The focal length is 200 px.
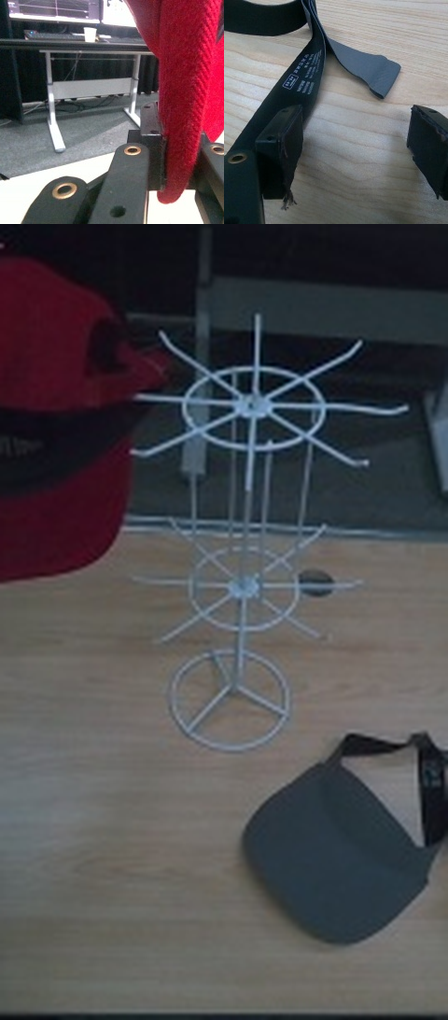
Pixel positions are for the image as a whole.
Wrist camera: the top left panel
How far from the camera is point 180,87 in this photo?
0.065 m

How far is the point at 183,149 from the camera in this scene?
72 mm

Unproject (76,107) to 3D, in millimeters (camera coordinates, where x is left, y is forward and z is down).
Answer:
(355, 2159, -43)

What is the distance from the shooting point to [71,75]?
193.1cm

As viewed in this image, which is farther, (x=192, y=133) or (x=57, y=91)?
(x=57, y=91)

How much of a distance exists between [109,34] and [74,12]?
12.77 inches

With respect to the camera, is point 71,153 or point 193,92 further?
point 71,153

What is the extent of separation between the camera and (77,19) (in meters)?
1.478

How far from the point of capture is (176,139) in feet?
0.237

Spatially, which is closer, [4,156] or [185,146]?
[185,146]

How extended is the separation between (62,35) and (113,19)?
15.02 inches

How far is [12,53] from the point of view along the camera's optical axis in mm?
1369

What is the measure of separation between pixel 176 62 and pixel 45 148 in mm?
1583

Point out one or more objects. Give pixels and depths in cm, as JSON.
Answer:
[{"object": "red fabric", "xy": [189, 70], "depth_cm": 6.1}, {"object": "white-legged desk", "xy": [87, 84], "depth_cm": 177.0}]

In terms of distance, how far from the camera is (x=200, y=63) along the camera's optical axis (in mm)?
59

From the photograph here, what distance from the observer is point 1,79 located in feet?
4.969

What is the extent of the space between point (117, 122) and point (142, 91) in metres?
0.795

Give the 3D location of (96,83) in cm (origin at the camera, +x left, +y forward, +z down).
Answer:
(12.5, 179.6, -24.6)
